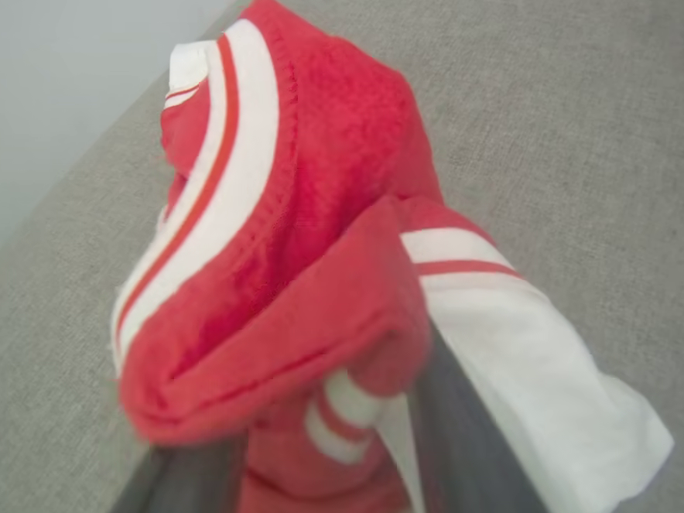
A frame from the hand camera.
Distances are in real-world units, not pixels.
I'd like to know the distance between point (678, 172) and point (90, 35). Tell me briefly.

Somewhere around 49.9 centimetres.

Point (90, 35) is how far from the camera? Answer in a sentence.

Point (90, 35) sits about 37.4 centimetres away.

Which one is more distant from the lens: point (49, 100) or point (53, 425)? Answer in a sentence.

It's point (49, 100).

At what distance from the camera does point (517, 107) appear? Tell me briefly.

Roughly 19.8 centimetres from the viewpoint.

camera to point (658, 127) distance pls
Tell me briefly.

About 17.8 centimetres.

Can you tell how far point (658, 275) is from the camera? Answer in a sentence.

The depth is 14.7 centimetres.

